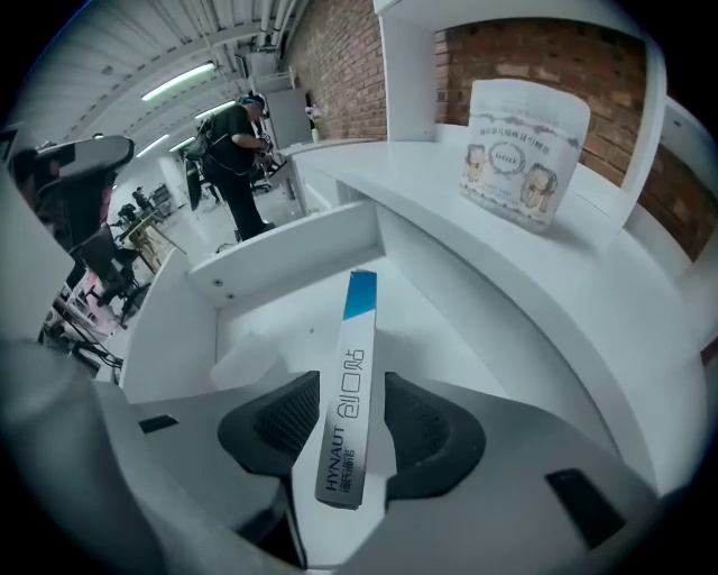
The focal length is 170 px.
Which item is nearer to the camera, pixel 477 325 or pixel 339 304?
pixel 477 325

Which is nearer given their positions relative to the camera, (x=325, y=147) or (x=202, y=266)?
(x=202, y=266)

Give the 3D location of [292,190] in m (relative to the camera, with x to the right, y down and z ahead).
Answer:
(-0.943, -1.418, 2.174)

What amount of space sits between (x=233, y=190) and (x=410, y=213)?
4.809 feet

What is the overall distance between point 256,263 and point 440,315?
0.24 m

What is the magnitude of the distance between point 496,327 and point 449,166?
0.21m

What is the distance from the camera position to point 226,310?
0.727 feet

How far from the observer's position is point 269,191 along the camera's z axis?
2886mm

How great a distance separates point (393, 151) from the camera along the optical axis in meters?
0.30

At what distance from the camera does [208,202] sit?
3010 millimetres

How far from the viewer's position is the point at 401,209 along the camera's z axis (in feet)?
0.40

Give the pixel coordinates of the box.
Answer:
(356, 337)

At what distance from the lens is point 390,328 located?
183mm

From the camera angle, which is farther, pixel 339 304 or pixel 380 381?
pixel 339 304

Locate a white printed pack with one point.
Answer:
[525, 152]

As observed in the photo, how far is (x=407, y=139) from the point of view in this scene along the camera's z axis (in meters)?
0.52

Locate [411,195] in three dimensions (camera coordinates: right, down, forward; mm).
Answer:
(40, -69, 115)

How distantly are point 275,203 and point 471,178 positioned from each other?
2.88 m

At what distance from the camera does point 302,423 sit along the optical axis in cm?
7.7
